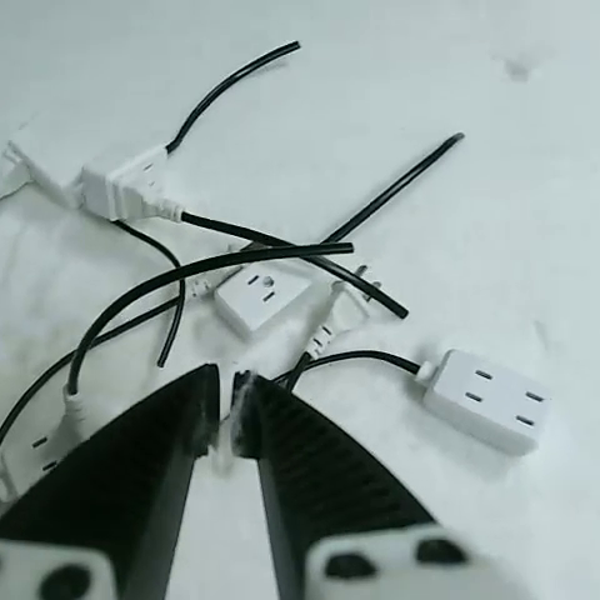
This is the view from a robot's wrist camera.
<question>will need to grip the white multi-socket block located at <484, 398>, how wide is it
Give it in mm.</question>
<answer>approx. 32 mm</answer>
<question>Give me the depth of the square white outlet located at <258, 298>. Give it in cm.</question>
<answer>approx. 26.4 cm</answer>
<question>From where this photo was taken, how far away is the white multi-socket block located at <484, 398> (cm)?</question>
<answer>approx. 23.9 cm</answer>
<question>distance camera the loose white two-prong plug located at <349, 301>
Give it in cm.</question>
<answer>approx. 26.3 cm</answer>
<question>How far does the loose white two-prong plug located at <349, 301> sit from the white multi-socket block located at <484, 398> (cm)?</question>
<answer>approx. 7.0 cm</answer>
